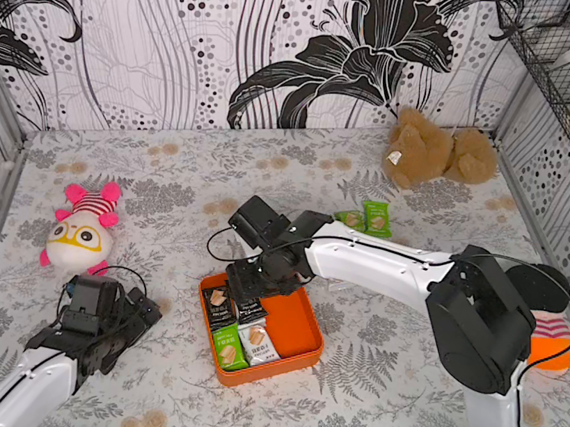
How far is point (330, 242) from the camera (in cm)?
63.7
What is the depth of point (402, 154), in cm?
107.6
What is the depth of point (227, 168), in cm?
117.3
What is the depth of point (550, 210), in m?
1.10
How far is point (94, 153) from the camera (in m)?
1.21
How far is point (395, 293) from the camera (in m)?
0.57
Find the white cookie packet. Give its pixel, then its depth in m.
(260, 348), 0.870 m
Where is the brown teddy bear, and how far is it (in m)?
(420, 153), 1.069 m
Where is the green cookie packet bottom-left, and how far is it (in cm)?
(230, 348), 86.8 cm
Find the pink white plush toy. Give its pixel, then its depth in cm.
(80, 238), 96.1 cm
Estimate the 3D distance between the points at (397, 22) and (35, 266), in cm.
89.2
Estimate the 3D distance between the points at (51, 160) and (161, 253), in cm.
37.5
